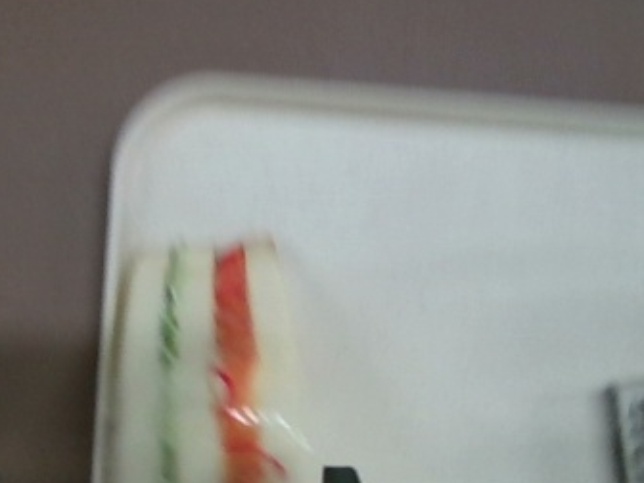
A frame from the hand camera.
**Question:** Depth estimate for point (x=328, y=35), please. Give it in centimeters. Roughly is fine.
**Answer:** Roughly 27 cm.

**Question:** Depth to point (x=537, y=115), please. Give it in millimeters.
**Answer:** Point (x=537, y=115) sits about 287 mm away.

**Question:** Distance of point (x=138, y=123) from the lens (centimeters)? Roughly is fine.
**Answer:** Around 25 cm.

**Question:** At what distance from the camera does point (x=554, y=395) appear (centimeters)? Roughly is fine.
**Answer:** It's roughly 28 cm from the lens.

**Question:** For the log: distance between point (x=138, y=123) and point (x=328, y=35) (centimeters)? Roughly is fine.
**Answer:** Just about 8 cm.

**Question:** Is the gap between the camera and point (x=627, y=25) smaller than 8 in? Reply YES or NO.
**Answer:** NO

